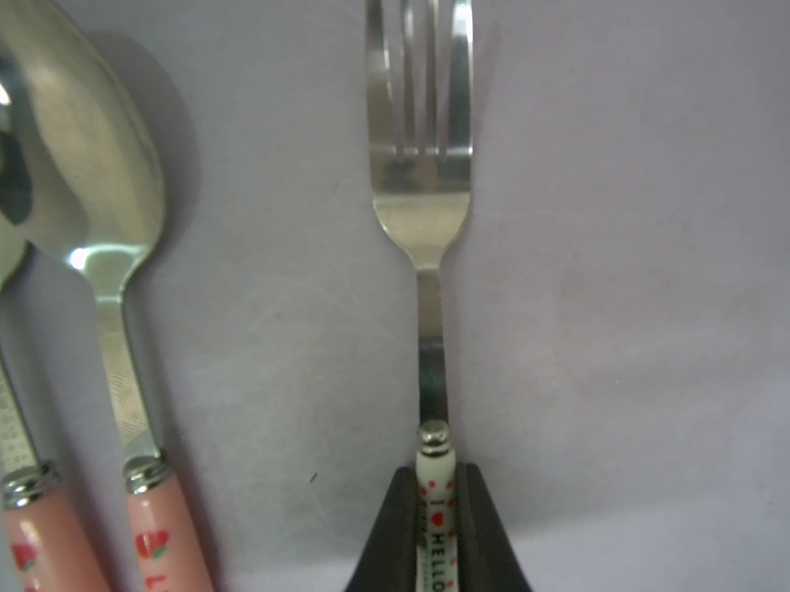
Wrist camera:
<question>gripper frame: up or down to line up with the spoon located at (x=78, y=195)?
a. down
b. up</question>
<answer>b</answer>
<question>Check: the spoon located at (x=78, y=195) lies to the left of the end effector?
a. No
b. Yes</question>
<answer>b</answer>
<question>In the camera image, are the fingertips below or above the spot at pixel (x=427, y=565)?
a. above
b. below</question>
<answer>a</answer>
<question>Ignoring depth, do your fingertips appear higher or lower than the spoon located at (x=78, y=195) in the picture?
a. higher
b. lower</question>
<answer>b</answer>
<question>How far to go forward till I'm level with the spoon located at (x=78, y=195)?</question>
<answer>1.1 cm</answer>
